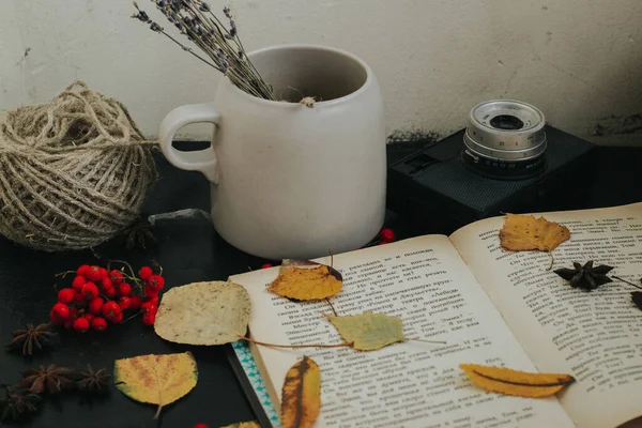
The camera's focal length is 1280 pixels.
Straight-line distance, the star anise pod at (585, 275) to the red rowan berry cluster at (106, 297)? -> 9.8 inches
Can you tell how far the vintage camera lens is from the camera? -> 27.8 inches
What's the camera's distance to the white ceramic mug? -> 25.9 inches
Could you estimate how far the red rowan berry cluster is from the camera? -> 26.3 inches
Guess how far the star anise pod at (585, 275) is from the lens. -> 25.9 inches
